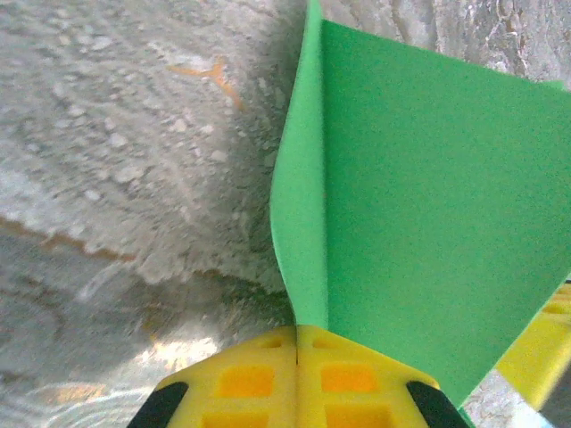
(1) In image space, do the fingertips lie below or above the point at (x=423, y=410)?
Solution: In the shot, the fingertips are above the point at (x=423, y=410).
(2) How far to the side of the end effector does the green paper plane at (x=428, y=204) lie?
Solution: Roughly 3.2 cm to the right for the green paper plane at (x=428, y=204).
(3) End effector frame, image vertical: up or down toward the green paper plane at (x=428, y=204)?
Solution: Up in the wrist-cam view.
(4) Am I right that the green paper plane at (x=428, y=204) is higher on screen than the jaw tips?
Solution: Yes.
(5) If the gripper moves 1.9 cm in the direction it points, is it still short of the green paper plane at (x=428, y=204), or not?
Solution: no
